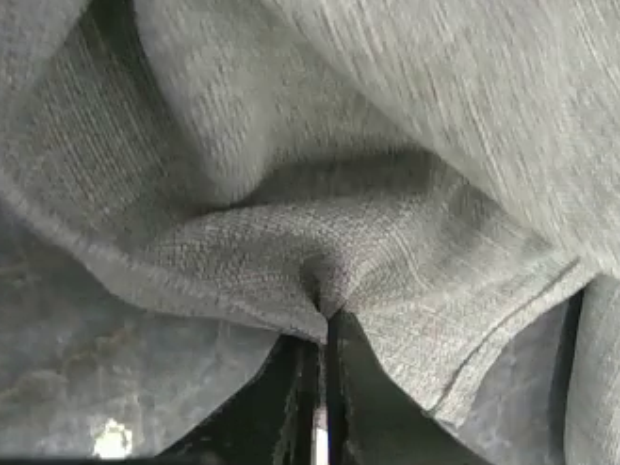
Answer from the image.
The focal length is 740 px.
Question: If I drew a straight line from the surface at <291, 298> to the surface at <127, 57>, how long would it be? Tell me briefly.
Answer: About 5.3 cm.

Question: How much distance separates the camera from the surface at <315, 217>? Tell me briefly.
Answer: 13.6 cm.

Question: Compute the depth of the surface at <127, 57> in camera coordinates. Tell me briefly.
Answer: Around 11.6 cm.

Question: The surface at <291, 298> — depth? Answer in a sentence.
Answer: It's roughly 14.0 cm from the lens.

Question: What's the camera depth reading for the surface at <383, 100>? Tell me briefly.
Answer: Maybe 12.2 cm.

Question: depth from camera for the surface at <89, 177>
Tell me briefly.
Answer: 11.9 cm.

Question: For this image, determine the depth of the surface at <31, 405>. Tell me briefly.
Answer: Around 13.4 cm.

